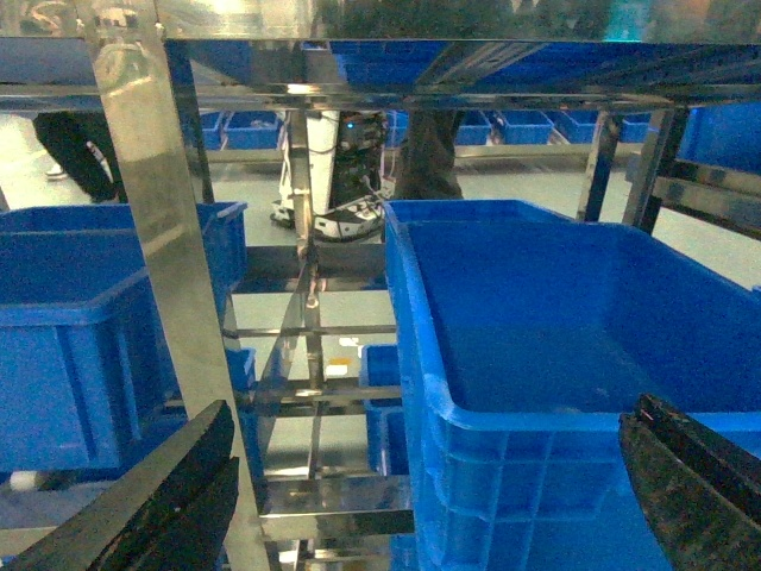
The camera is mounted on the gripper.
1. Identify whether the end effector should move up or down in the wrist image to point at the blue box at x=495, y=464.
Camera frame says down.
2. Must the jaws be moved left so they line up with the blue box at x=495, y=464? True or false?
False.
